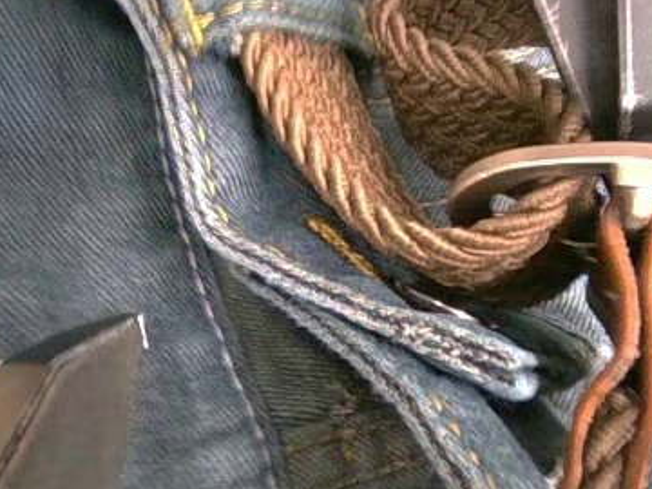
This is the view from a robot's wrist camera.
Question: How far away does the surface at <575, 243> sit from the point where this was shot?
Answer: 3.5 in.

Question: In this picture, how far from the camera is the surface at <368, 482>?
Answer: 3.9 in.

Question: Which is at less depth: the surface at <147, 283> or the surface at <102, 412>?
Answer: The surface at <102, 412>.

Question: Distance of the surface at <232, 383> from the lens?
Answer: 4.3 in.

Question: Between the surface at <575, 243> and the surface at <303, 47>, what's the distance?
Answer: 1.9 in.

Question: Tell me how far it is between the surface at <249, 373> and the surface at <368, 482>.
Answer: 1.0 in.

